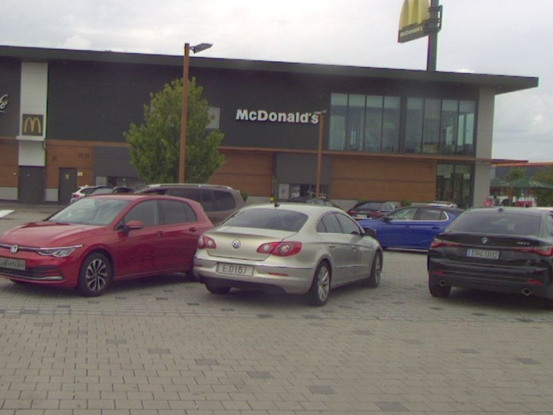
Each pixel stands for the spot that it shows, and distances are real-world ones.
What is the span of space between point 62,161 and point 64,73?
534cm

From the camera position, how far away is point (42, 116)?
39774mm

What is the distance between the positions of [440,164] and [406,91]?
17.3 ft

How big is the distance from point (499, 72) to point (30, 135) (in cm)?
2995

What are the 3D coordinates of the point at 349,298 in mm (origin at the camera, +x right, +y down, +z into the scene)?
(1024, 1279, 10141)

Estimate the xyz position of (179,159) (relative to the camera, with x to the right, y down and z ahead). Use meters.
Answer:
(-3.06, -1.46, 20.96)

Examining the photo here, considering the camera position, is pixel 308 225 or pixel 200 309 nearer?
pixel 200 309

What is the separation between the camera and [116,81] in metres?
41.0

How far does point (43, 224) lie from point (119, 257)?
1.24 m

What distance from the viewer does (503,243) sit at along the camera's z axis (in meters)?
10.2

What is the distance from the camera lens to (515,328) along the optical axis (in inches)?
345

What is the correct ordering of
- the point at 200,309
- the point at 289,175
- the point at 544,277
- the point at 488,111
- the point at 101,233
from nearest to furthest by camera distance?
the point at 200,309 < the point at 101,233 < the point at 544,277 < the point at 289,175 < the point at 488,111

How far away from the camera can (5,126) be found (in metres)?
39.2

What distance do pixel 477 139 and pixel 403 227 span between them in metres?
29.0

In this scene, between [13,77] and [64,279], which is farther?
[13,77]

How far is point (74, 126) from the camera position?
40.4m

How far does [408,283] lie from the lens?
1247 cm

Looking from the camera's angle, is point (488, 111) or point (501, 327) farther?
point (488, 111)

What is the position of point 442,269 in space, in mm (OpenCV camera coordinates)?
(2398, 896, 10573)

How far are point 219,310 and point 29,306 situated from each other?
2.41 meters

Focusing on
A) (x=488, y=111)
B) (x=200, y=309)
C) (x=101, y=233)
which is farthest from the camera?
(x=488, y=111)

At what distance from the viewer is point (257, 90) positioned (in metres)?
43.6

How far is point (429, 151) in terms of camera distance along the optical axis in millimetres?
47209
